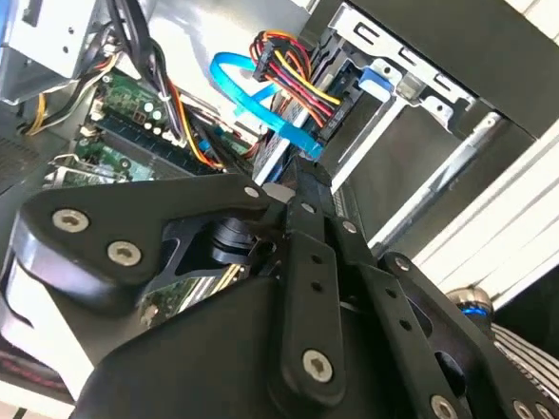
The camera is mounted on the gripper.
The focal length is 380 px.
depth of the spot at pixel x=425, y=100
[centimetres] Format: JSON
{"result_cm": 19.7}
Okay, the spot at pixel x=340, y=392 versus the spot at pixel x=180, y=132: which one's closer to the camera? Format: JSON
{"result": "spot at pixel x=340, y=392"}
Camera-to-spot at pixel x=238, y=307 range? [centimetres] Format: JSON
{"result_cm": 8.0}
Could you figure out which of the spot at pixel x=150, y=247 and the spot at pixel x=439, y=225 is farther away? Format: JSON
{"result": "spot at pixel x=439, y=225"}
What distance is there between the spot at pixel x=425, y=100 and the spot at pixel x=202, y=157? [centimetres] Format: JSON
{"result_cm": 19.9}
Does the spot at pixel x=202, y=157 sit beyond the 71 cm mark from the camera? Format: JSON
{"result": false}
